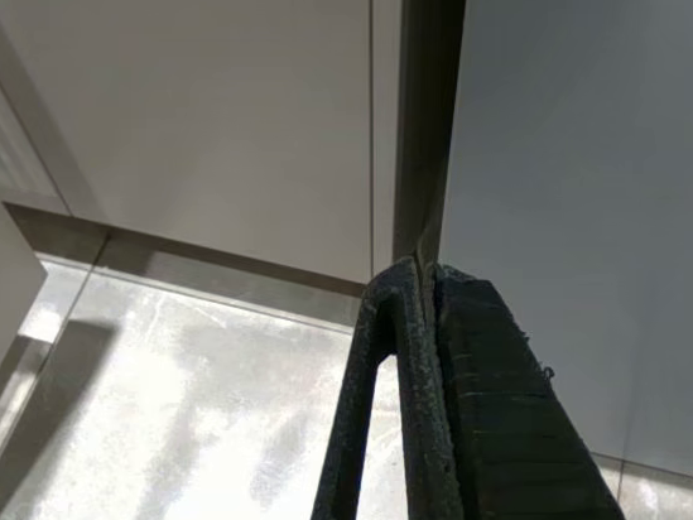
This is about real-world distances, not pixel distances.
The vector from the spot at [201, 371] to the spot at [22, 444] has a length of 21.3 centimeters.
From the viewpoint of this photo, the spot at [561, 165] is 48.7 centimeters away.
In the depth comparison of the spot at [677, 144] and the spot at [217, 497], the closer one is the spot at [677, 144].
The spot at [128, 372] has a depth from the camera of 94.2 centimeters.
